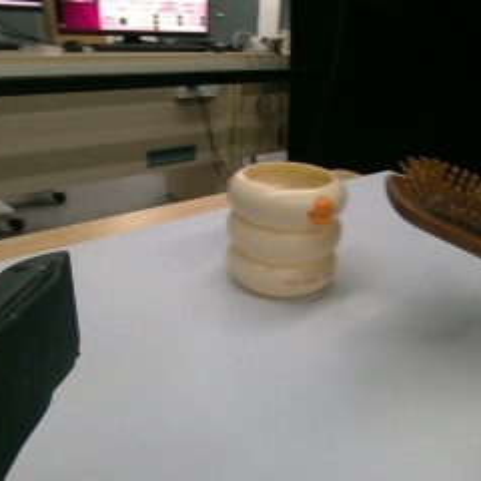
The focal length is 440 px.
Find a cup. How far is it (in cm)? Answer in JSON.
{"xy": [285, 195], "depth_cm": 33.8}
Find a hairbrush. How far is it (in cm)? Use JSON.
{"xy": [447, 201], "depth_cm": 30.0}
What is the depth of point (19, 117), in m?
1.315
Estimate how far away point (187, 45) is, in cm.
169.9
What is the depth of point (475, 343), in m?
0.334
